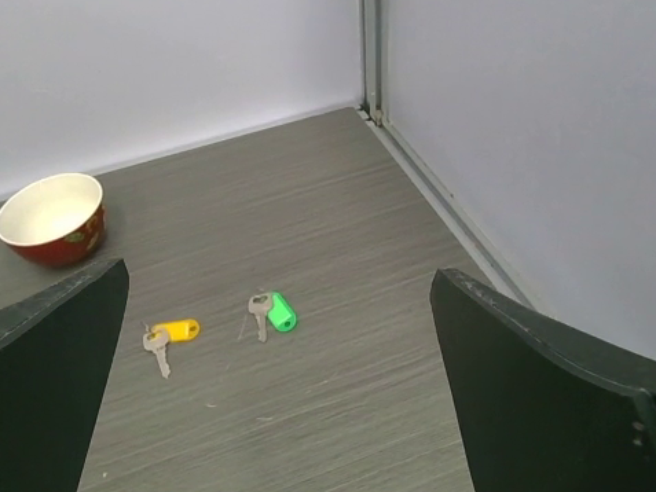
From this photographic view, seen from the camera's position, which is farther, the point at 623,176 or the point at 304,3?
the point at 304,3

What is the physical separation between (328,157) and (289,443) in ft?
1.199

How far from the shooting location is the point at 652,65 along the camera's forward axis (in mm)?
336

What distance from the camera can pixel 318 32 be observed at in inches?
27.47

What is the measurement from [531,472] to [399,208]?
20.16 inches

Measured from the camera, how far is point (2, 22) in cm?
55.6

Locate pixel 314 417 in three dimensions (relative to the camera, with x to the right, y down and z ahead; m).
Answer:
(-0.012, 0.136, 0.438)

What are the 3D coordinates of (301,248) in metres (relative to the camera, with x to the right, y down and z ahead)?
(-0.028, 0.002, 0.568)

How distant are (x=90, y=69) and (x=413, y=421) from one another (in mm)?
536

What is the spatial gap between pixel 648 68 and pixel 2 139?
679 millimetres

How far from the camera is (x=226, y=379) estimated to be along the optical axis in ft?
1.523

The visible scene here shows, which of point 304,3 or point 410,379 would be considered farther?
point 304,3

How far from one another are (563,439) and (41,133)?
2.349 ft

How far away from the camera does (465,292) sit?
12.9cm

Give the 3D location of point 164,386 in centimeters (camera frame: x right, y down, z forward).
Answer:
(-14.2, 12.2, 46.3)

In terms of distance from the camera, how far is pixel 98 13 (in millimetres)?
586

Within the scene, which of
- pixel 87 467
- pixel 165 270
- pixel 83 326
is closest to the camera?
pixel 83 326

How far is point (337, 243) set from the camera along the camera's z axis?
569 millimetres

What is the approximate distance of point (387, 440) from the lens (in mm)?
422

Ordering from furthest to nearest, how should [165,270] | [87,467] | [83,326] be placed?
[165,270], [87,467], [83,326]

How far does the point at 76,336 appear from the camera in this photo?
116 mm

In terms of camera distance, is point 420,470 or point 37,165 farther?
point 37,165

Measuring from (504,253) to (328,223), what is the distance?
18.2cm
